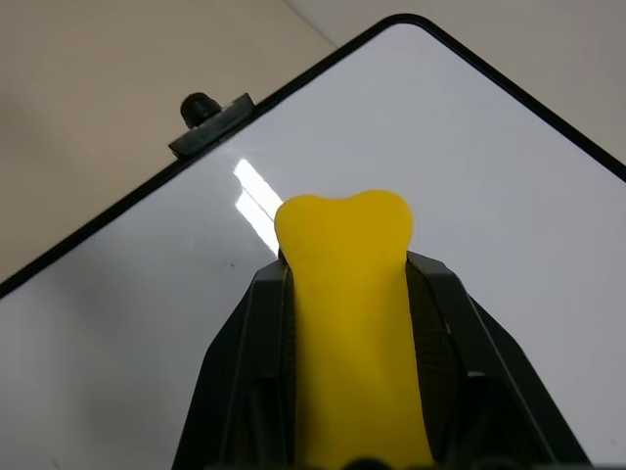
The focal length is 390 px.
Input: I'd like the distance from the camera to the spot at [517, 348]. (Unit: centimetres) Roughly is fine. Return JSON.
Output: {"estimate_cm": 7}
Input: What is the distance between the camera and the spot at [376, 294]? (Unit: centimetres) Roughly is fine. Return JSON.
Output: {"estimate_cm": 9}
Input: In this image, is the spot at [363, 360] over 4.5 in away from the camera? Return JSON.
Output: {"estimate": false}
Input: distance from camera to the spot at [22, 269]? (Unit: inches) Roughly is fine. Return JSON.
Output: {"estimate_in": 4}
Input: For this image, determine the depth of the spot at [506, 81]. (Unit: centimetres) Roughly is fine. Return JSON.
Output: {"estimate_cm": 13}
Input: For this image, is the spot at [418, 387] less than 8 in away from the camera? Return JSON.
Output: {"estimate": true}
